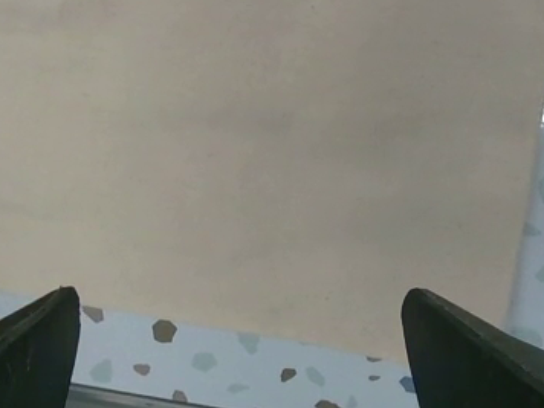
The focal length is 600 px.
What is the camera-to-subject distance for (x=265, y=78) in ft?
0.74

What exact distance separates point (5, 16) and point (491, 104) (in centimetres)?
19.1

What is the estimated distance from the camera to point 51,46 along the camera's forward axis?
0.24 metres

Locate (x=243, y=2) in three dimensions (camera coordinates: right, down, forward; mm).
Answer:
(-10, -71, 215)

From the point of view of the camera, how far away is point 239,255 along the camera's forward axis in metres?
0.26

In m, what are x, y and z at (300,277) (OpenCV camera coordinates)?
(0.012, 0.031, 0.256)

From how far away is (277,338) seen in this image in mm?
274

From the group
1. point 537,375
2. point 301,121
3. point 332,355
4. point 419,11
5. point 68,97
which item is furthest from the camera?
point 332,355

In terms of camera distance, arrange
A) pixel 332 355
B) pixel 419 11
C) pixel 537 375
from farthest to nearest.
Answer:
pixel 332 355 → pixel 419 11 → pixel 537 375

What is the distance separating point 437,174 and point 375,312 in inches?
2.60

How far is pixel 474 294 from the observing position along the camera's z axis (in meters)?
0.24

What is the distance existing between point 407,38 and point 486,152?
0.05 m

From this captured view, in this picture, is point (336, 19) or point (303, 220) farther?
point (303, 220)

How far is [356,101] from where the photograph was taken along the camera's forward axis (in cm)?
22.0

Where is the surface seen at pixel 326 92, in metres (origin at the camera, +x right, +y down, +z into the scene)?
(0.019, -0.040, 0.221)

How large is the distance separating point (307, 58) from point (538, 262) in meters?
0.11

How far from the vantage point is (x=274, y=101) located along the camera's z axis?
0.23 meters

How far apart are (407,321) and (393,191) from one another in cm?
9.2

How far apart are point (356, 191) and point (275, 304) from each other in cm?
6.6

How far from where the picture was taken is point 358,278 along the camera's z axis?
9.80 inches

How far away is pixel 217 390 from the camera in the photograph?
0.30m

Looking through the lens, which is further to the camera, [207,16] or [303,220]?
[303,220]

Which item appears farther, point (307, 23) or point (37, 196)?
point (37, 196)
